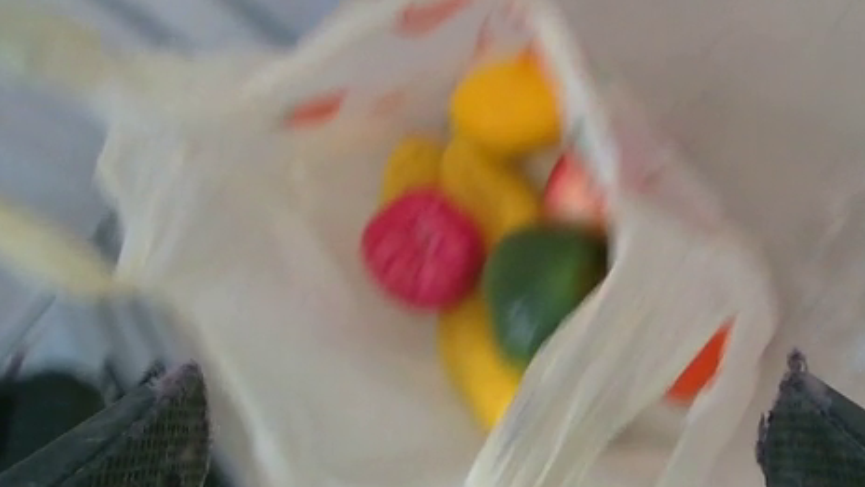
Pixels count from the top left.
Q1. How much jaw opening does the red fruit located at 420,247 require? Report lengths in centimetres.
A1. Looks like 6.6 centimetres.

Q2. How far does the red fruit located at 420,247 lie from the point of view of this shot? Report lengths in centimetres.
A2. About 38.9 centimetres from the camera.

